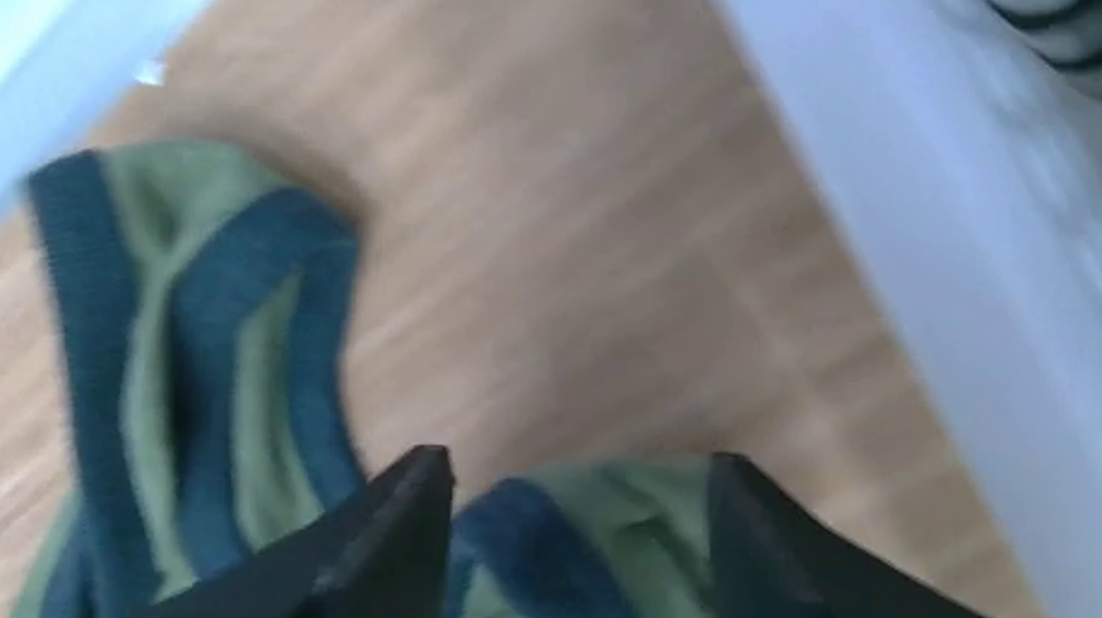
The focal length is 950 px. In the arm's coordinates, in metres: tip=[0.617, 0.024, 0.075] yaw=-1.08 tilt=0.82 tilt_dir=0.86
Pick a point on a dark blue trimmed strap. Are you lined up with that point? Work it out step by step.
Dark blue trimmed strap: at (552, 573)
Where the gripper would land, going straight down: (662, 414)
Offset right in the image ~ -0.009 m
Offset up in the image ~ -0.023 m
Image right, in the arm's axes = (cos(yaw), sin(yaw)) = (cos(-1.08), sin(-1.08)) = (0.471, -0.882)
Image up, in the arm's axes = (-sin(yaw), cos(yaw)) = (0.882, 0.471)
Move = offset right * image right + offset up * image up = -0.009 * (0.471, -0.882) + (-0.023) * (0.882, 0.471) = (-0.025, -0.003) m
Target = tip + move = (0.617, 0.024) + (-0.025, -0.003) = (0.592, 0.021) m
Length of the move = sqrt((-0.025)**2 + (-0.003)**2) = 0.025 m
Lined up (within 0.02 m)? 0.025 >= 0.02, so no
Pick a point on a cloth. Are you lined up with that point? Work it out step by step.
Cloth: at (172, 294)
Where the gripper would land, going straight down: (662, 414)
Offset right in the image ~ -0.112 m
Offset up in the image ~ 0.022 m
Image right, in the arm's axes = (cos(yaw), sin(yaw)) = (cos(-1.08), sin(-1.08)) = (0.471, -0.882)
Image up, in the arm's axes = (-sin(yaw), cos(yaw)) = (0.882, 0.471)
Move = offset right * image right + offset up * image up = -0.112 * (0.471, -0.882) + 0.022 * (0.882, 0.471) = (-0.033, 0.109) m
Target = tip + move = (0.617, 0.024) + (-0.033, 0.109) = (0.584, 0.133) m
Length of the move = sqrt((-0.033)**2 + 0.109**2) = 0.114 m
Lined up (within 0.02 m)? 0.114 >= 0.02, so no
